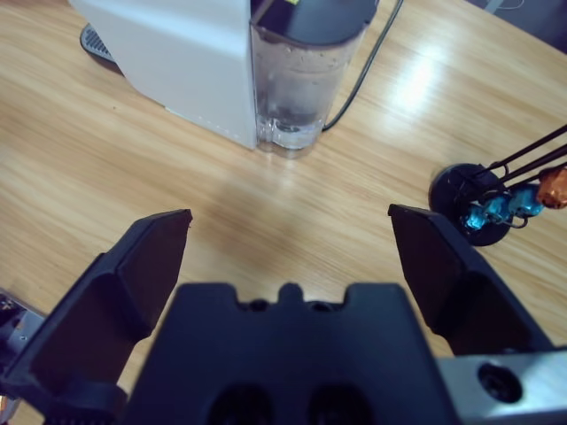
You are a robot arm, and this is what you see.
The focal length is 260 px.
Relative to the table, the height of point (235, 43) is 150 mm.
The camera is 307 mm above the table.
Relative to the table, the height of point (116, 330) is 222 mm.
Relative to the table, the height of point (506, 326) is 245 mm.
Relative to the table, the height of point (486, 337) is 238 mm.
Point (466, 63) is 0 mm above the table.
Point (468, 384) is 261 mm above the table.
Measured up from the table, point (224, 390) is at 260 mm.
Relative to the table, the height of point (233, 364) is 258 mm.
